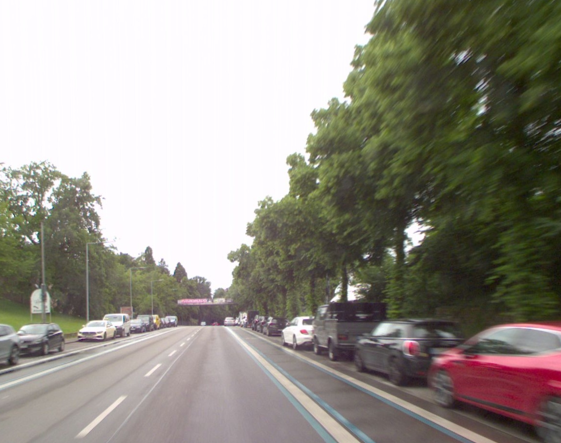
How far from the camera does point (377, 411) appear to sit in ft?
23.4

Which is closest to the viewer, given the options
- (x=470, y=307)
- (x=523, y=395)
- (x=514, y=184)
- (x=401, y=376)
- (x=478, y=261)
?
(x=523, y=395)

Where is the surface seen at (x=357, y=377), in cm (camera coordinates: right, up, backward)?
(177, -359, -1102)

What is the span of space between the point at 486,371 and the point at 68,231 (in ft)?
165

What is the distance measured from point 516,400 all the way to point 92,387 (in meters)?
7.60

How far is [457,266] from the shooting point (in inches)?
1031

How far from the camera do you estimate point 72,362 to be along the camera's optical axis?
1509cm

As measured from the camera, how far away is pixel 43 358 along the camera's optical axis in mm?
16772

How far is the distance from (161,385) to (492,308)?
1823 cm

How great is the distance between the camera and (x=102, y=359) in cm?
1586

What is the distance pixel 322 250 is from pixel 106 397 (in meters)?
20.4

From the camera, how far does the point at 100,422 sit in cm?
615

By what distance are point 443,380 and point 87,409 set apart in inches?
232

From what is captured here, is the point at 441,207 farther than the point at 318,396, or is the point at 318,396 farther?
the point at 441,207

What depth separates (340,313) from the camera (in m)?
15.4

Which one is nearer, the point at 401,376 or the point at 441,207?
the point at 401,376

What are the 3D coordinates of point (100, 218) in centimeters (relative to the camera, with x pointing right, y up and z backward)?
(-2277, 57, -5779)

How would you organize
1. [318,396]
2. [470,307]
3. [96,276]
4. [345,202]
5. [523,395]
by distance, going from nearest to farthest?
1. [523,395]
2. [318,396]
3. [345,202]
4. [470,307]
5. [96,276]

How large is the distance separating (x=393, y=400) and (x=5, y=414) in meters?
6.46

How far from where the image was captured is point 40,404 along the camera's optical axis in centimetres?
754

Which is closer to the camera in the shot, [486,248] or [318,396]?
[318,396]

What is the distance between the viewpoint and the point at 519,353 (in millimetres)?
6381

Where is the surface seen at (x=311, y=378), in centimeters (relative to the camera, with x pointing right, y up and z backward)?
(67, -355, -1067)
